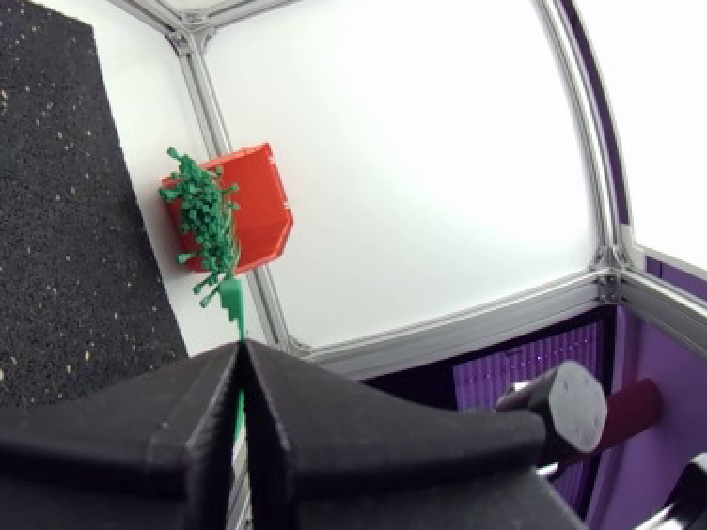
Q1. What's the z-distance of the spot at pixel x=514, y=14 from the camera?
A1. approximately 0.728 m

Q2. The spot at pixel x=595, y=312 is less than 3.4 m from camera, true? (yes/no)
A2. yes

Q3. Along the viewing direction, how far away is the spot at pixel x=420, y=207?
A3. approximately 0.820 m

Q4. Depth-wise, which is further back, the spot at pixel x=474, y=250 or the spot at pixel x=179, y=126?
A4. the spot at pixel x=474, y=250

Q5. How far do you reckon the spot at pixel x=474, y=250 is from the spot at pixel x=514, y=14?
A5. approximately 0.494 m

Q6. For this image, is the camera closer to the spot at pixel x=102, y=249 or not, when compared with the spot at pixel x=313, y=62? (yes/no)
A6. yes

